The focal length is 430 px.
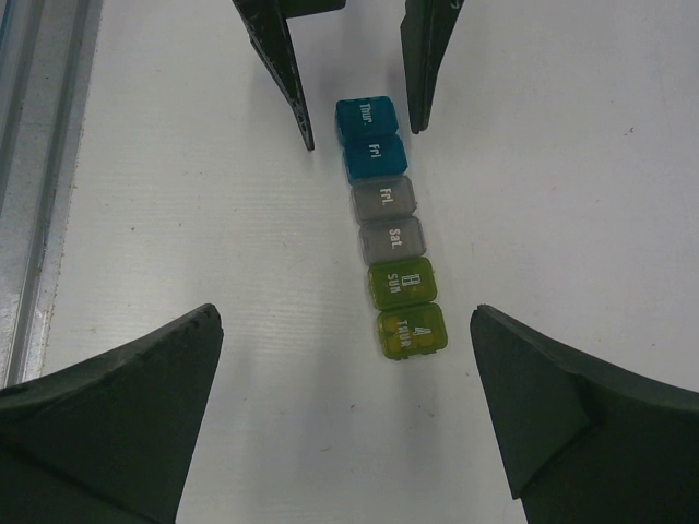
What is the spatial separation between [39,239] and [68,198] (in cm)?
3.1

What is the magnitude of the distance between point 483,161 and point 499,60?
9.2 cm

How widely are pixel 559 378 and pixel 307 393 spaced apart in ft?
0.643

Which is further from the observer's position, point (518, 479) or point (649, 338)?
point (649, 338)

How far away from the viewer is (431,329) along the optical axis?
10.11 inches

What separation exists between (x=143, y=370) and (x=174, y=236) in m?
0.197

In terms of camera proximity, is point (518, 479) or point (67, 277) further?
point (67, 277)

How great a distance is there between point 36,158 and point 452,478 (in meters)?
0.337

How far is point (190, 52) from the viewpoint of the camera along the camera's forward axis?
30.4cm

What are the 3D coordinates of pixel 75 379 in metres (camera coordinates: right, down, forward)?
(-0.054, 0.022, 0.082)

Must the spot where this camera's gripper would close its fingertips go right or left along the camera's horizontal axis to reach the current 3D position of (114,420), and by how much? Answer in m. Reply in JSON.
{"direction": "left", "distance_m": 0.045}

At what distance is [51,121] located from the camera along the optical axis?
282 millimetres

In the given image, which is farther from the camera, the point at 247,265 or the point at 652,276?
the point at 652,276

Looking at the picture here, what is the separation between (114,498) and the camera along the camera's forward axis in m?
0.082

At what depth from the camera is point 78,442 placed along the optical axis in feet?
0.233

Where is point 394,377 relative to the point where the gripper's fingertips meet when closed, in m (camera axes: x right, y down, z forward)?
(0.029, 0.054, 0.123)

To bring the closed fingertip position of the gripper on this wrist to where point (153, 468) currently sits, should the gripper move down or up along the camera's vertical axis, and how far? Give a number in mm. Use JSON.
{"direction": "down", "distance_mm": 30}

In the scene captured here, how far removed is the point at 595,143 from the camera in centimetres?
33.2

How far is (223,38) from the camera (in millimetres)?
310

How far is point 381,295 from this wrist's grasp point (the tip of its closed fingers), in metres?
0.109

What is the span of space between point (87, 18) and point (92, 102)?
0.070 meters

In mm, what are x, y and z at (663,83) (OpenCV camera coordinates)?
(263, -153, 355)

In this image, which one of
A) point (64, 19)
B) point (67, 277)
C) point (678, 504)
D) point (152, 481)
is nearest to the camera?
point (678, 504)

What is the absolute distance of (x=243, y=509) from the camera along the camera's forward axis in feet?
0.800

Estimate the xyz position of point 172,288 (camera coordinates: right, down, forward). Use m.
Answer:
(-0.113, 0.015, 0.266)

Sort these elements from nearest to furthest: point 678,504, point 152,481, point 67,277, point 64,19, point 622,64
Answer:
point 678,504
point 152,481
point 67,277
point 64,19
point 622,64

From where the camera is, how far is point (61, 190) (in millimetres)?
272
